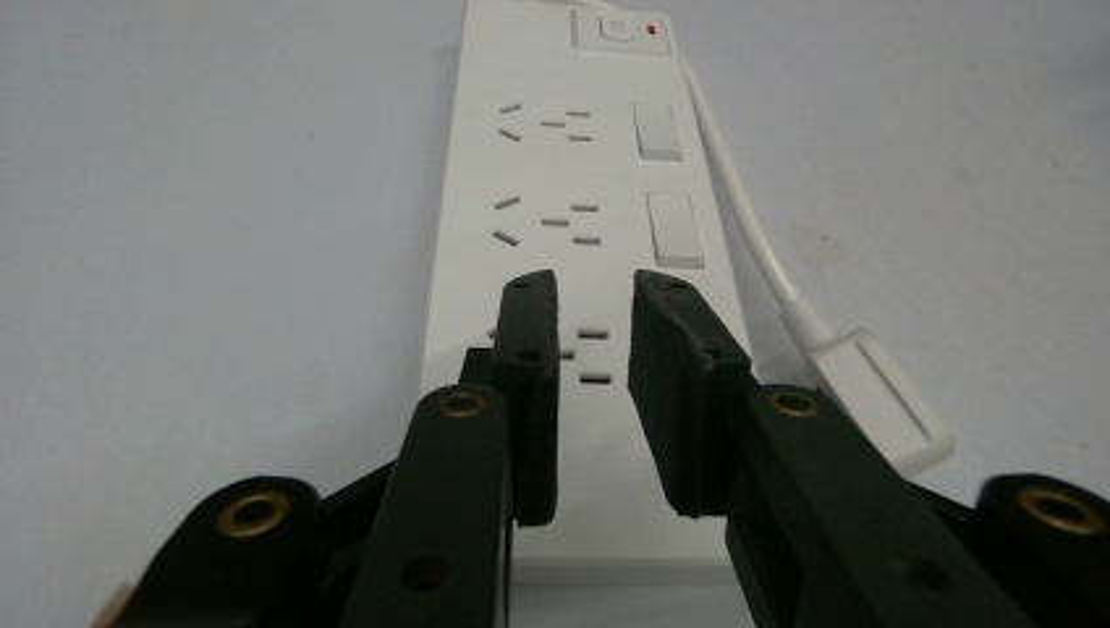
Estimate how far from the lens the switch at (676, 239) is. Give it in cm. about 16 centimeters
